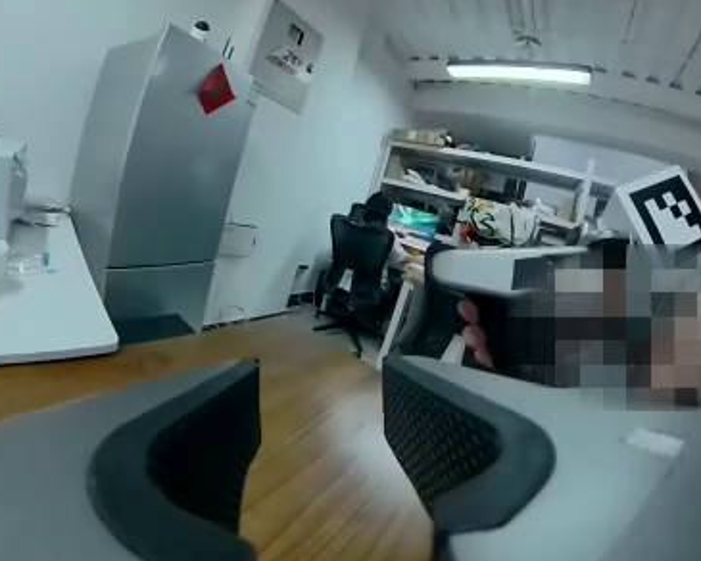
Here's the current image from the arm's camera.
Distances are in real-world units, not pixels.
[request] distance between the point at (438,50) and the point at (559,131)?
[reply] A straight line from the point at (438,50) to the point at (559,131) would be 1.78m long.
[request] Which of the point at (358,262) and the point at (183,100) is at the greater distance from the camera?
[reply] Depth comparison of the point at (358,262) and the point at (183,100): the farther is the point at (358,262).
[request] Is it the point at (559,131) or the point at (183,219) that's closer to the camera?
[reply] Of the point at (559,131) and the point at (183,219), the camera is closer to the point at (183,219).
